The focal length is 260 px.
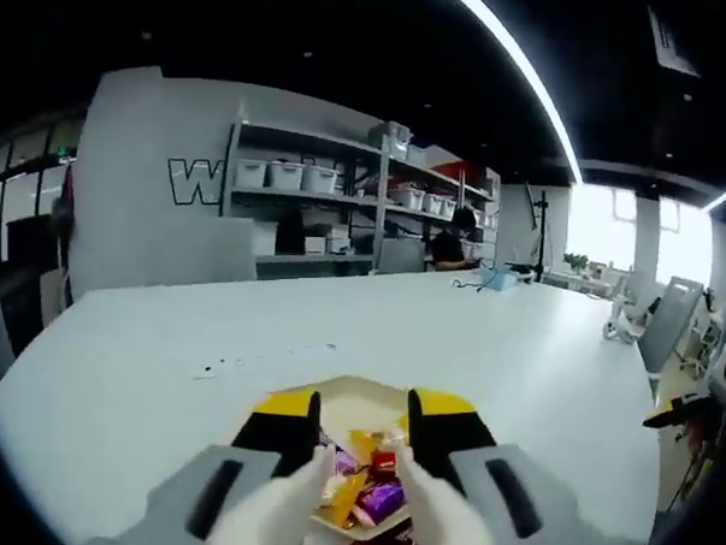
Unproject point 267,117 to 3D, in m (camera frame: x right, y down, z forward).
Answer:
(-1.004, -1.660, 2.200)

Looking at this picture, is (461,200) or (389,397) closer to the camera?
(389,397)

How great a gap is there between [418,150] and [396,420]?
3099mm

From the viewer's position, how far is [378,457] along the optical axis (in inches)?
6.60

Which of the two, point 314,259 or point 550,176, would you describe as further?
point 550,176

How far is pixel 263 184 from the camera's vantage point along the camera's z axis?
6.462ft

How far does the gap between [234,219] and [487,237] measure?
14.339 ft

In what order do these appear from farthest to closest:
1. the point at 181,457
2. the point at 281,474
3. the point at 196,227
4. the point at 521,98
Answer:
the point at 521,98 > the point at 196,227 > the point at 181,457 > the point at 281,474

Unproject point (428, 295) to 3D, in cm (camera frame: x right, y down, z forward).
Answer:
(23.9, 8.3, 91.2)

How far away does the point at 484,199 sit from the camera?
153.77 inches

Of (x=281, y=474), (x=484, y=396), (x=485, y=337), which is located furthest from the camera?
(x=485, y=337)

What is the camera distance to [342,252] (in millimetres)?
2618

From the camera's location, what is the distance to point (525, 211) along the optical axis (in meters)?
4.332

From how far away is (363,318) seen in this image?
624mm

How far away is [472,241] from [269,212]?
3216mm

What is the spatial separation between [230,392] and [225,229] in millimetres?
783

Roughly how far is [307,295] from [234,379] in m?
0.489

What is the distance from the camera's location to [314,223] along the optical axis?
2.775m

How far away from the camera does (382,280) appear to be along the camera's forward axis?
112.4 cm

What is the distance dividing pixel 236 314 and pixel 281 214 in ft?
6.714

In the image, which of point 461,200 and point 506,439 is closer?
point 506,439

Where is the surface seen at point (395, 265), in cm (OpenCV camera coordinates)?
(33.5, -7.5, 261.4)

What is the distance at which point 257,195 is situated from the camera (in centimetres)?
195.1
